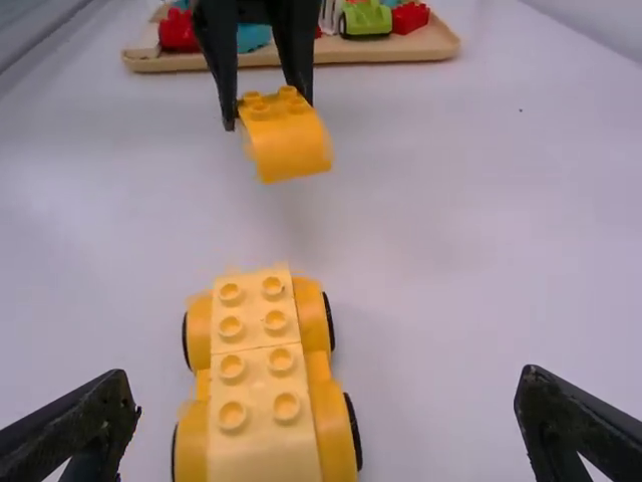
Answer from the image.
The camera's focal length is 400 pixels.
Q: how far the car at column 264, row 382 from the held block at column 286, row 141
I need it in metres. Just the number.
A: 0.096
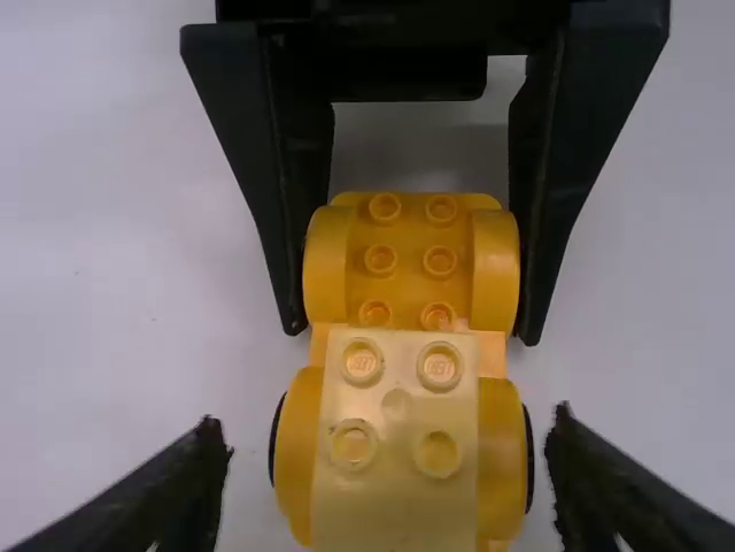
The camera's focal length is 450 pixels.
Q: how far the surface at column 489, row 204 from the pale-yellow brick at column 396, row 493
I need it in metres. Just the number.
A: 0.080
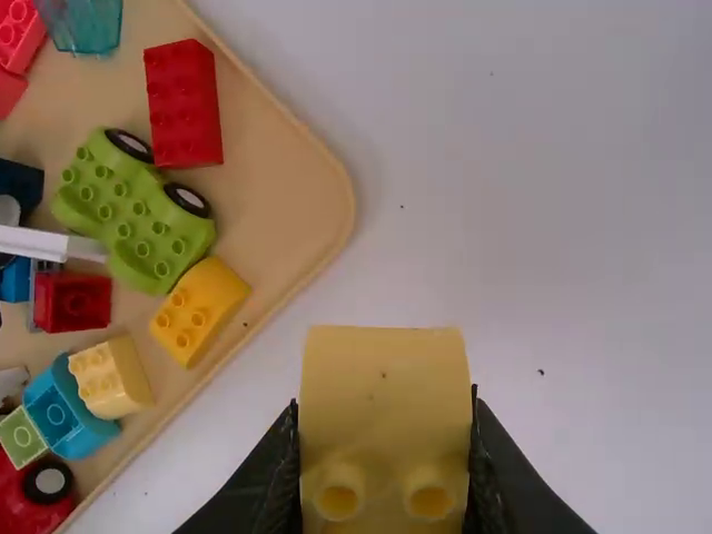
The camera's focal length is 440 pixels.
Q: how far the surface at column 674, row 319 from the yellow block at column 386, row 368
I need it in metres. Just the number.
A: 0.188
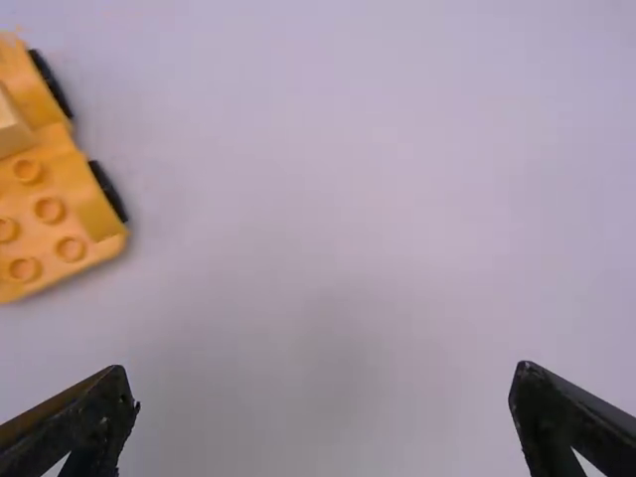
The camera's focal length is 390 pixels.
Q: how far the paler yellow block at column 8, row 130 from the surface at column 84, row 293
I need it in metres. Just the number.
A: 0.066
